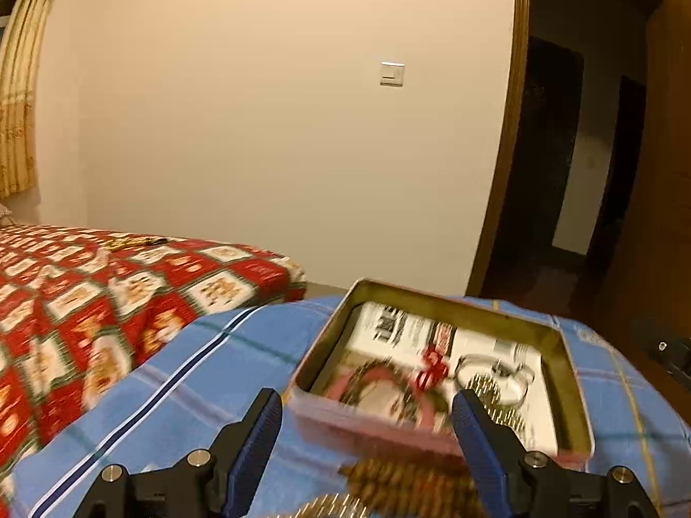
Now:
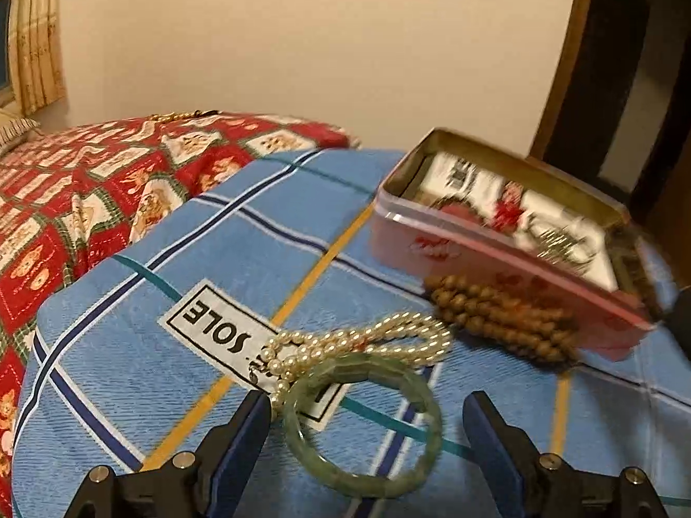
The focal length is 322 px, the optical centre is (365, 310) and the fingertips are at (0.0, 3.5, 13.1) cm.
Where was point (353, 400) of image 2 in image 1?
out of view
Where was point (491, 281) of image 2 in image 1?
[405, 460]
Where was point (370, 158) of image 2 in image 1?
[299, 315]
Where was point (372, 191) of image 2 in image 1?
[296, 363]
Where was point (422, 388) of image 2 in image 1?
out of view
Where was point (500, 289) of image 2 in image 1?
[414, 467]
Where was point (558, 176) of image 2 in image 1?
[491, 309]
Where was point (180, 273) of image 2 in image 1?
[128, 456]
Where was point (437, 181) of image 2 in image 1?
[365, 335]
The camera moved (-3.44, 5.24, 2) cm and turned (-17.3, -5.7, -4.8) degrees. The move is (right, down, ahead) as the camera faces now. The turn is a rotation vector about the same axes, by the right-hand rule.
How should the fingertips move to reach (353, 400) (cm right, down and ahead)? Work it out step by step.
Same point in image 1: out of view, so can't triangulate
Estimated depth ~ 14.2 cm
Right of the camera = (x - centre x) * depth / focal length = (353 - 365) * 14.2 / 322 = -0.5 cm
Down from the camera = (y - centre y) * depth / focal length = (400 - 310) * 14.2 / 322 = 4.0 cm
Offset = (right, down, depth) - fingertips = (-0.5, 4.0, 14.2) - (0.0, 3.5, 13.1) = (-0.5, 0.5, 1.1) cm
Between the fingers? maybe
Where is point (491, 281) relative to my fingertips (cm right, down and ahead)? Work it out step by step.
Same point in image 1: (405, 460)
Lens distortion: too large to triangulate
Estimated depth ~ 17.5 cm
Right of the camera ~ 7.3 cm
Down from the camera ~ -1.7 cm
Offset = (right, down, depth) - fingertips = (7.3, -1.7, 17.5) - (0.0, 3.5, 13.1) = (7.3, -5.2, 4.4) cm
Between the fingers? no
